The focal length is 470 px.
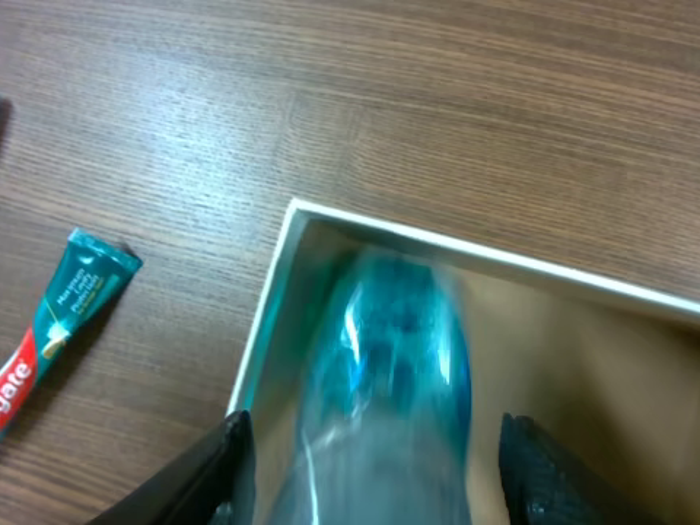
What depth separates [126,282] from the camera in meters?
0.259

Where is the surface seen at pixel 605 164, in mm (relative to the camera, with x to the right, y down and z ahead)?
(127, -49, 223)

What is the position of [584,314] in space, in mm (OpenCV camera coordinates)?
(113, 25, 219)

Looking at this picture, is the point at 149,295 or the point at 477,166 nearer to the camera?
the point at 477,166

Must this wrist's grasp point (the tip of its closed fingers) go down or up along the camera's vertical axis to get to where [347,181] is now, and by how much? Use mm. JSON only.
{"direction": "up", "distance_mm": 76}

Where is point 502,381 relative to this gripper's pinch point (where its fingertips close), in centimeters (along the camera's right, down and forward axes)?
(6.6, 2.3, 13.0)

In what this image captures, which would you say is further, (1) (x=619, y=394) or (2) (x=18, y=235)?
(2) (x=18, y=235)

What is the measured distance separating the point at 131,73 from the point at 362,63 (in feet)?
0.414

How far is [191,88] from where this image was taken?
26.0 centimetres

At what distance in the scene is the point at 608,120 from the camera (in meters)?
0.224

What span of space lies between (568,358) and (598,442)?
43 millimetres

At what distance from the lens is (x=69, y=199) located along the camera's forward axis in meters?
0.268

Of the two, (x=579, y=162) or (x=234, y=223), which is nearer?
(x=579, y=162)

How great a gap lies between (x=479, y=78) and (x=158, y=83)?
0.171m

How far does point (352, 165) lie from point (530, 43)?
0.360ft

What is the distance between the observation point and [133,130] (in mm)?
264

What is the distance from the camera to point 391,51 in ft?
0.796

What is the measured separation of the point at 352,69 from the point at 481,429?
0.193 m

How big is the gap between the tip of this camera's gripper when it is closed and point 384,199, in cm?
16.0

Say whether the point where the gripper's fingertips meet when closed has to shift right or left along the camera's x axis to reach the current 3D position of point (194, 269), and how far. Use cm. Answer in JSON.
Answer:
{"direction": "left", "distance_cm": 8.8}

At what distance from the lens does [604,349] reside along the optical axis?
218 millimetres

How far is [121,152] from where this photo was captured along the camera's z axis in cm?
26.5

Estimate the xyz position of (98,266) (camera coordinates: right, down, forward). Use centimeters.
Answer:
(-12.6, 0.2, 24.8)

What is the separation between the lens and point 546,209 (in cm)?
22.7

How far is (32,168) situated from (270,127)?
13.5 centimetres
